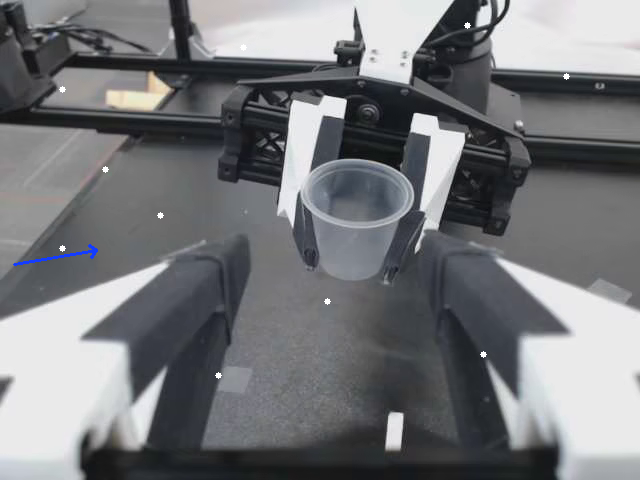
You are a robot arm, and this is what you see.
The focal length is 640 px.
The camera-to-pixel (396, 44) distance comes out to 0.32 meters.
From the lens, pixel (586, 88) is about 0.78 meters away.
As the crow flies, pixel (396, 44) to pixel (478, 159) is 0.07 meters.
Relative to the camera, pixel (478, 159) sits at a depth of 0.29 meters.
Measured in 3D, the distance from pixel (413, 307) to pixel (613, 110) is 0.44 meters.
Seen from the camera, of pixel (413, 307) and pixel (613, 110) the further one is pixel (613, 110).
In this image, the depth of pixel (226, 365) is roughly 0.43 meters.
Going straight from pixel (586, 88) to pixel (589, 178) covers 0.21 meters.
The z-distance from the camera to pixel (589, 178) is 0.63 meters.
